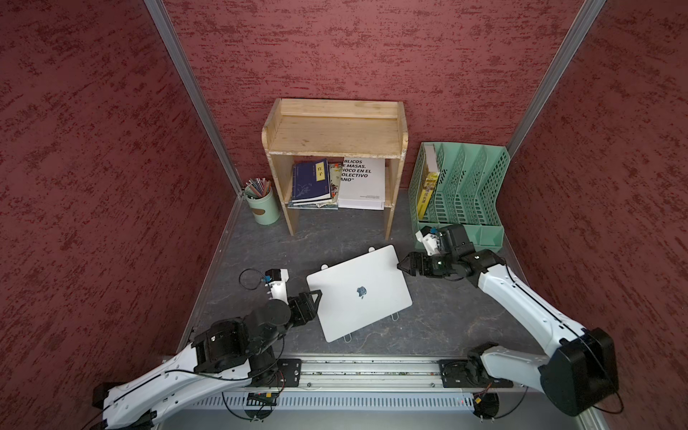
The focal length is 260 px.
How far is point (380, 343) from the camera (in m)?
0.814
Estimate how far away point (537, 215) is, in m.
0.946
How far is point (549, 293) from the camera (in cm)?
88.7
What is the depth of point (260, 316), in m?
0.484
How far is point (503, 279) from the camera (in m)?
0.531
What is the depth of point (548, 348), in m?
0.441
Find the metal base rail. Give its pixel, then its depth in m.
(287, 383), 0.735 m
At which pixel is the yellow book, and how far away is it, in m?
(423, 209), 1.065 m
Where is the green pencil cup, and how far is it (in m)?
(268, 214), 1.067 m
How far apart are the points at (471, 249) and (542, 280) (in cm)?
49.7
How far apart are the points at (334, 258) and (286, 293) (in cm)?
39.5
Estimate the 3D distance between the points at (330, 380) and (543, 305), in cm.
58.6
